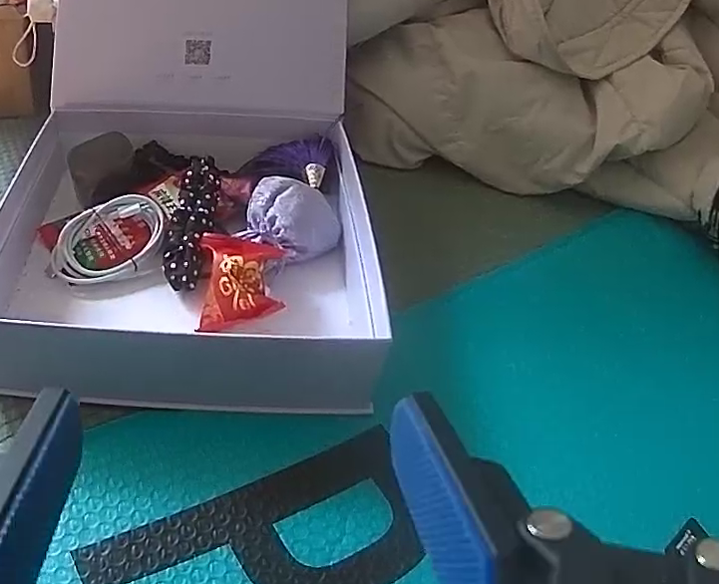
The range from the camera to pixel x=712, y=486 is 338 mm.
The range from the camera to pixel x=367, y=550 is 282 mm.
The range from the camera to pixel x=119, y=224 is 387 mm.
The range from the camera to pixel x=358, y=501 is 301 mm.
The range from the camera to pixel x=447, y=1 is 498 mm.
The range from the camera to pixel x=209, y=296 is 349 mm.
